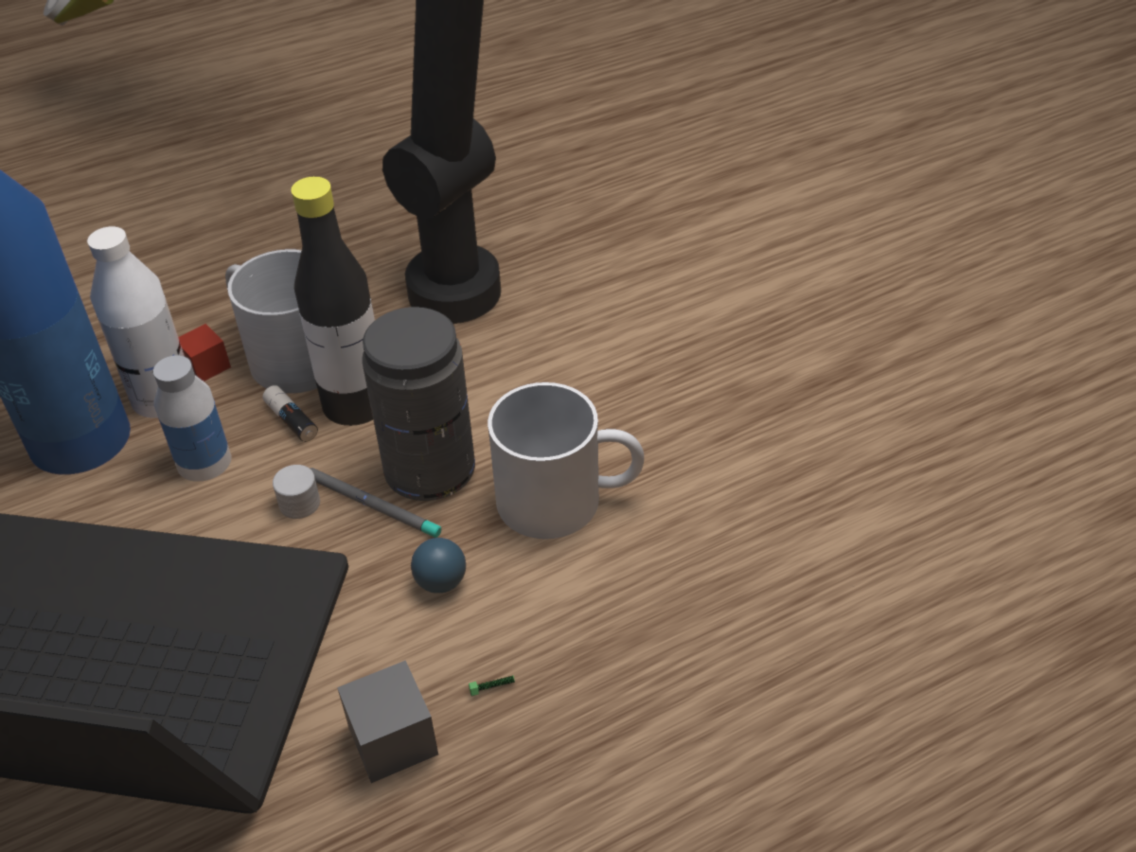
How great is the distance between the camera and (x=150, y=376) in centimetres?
110.0

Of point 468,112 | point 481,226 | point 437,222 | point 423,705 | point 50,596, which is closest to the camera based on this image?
point 423,705

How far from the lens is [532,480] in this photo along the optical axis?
97.4 centimetres

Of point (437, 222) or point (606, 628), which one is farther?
point (437, 222)

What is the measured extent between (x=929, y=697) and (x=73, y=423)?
28.06 inches

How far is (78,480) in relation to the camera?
3.555ft

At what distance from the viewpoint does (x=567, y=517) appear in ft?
3.314

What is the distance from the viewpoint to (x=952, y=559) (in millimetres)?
997

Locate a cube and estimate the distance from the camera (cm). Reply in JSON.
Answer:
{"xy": [204, 352], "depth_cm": 114.8}

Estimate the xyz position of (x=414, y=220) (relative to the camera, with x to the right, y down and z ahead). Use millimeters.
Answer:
(-162, -216, 1332)

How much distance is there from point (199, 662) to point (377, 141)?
71.1 centimetres

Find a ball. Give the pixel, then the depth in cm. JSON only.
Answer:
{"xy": [438, 565], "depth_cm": 95.9}

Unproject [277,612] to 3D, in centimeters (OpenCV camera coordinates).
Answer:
(-22.1, 14.2, 96.5)

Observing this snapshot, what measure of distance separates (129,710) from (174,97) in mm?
871

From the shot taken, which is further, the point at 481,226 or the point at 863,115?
the point at 863,115

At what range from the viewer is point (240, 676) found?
92.4 cm

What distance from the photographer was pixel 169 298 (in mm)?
1252

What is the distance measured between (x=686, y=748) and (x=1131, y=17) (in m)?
1.193

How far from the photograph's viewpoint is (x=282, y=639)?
3.108 ft
